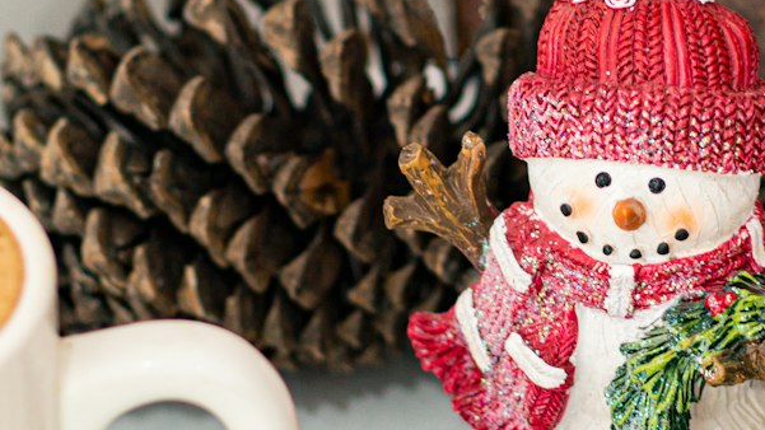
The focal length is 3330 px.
Give me a length estimate for the red scarf on mini snowman at pixel (541, 325). Give it in cm. Roughly is fine. Digits only.

7

What is the distance between the camera and the glittery wreath at pixel (681, 382) (cm)? Roughly is fine. Digits only.

59

What's the z-distance of the red scarf on mini snowman at pixel (541, 325) from the camera (cm)? Roughly is fine. Digits only.

60

